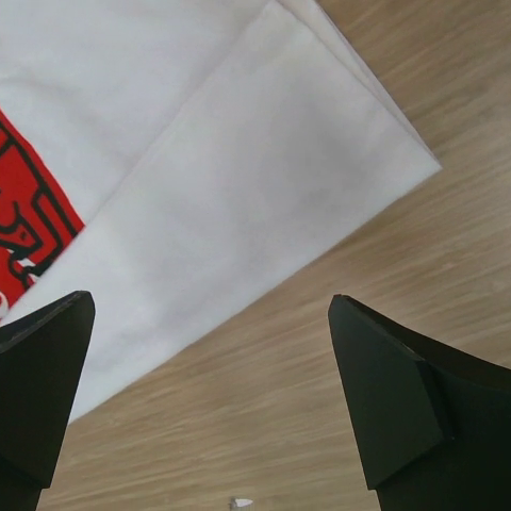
Q: Range to the white cloth at (219, 137), in cm? Answer in a sentence.
A: The camera is separated from the white cloth at (219, 137) by 27.0 centimeters.
Q: How far should the hand move laterally to line up with the white cloth at (219, 137), in cm? Answer in a sentence.
A: Seen from the wrist camera, the white cloth at (219, 137) is offset from the fingertips by 0.5 centimeters to the right.
